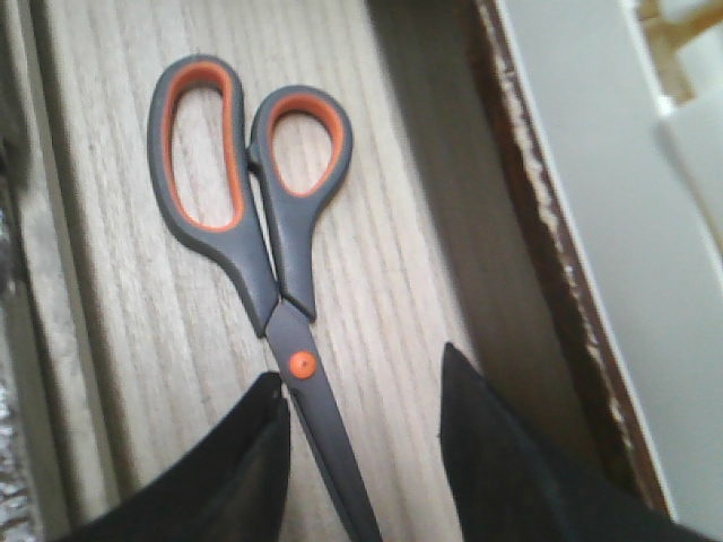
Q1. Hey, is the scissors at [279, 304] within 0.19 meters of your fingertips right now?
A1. yes

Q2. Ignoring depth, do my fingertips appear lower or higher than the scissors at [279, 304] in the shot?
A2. lower

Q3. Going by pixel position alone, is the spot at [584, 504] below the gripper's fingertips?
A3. yes

